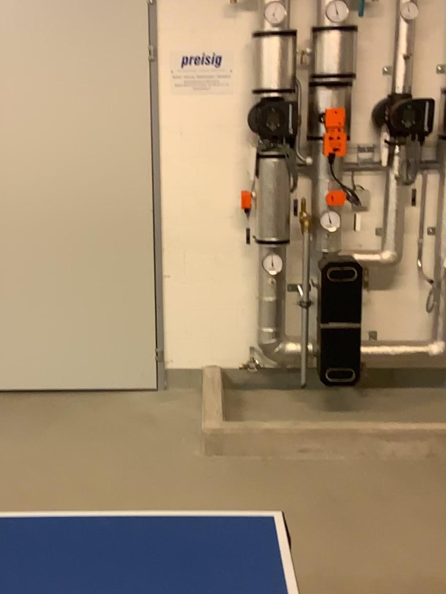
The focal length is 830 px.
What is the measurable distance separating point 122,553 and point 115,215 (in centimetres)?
281

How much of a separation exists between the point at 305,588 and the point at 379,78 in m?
2.43

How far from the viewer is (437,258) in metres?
4.10

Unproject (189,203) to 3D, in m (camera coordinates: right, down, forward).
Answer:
(-0.17, -0.46, 4.06)

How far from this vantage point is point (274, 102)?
3.77 meters

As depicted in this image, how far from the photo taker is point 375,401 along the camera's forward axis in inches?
158

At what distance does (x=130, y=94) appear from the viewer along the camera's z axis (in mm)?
3900

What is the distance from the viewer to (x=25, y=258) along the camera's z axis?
409 centimetres

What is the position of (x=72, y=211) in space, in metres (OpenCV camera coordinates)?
(-0.74, -0.42, 4.04)

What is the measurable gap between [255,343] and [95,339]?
2.69 feet

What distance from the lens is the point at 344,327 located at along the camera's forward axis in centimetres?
401

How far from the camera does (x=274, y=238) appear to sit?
12.9 feet

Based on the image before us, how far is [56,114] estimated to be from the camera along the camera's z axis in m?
3.92

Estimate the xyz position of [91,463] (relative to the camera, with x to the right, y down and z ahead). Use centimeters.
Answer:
(-54, 69, 343)

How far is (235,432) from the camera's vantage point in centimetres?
366
